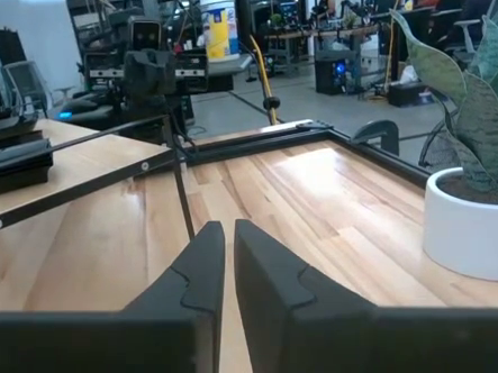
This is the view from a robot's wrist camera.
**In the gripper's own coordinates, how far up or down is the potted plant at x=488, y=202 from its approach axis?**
Down: 8.0 centimetres.

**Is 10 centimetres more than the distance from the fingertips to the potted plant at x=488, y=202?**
No.

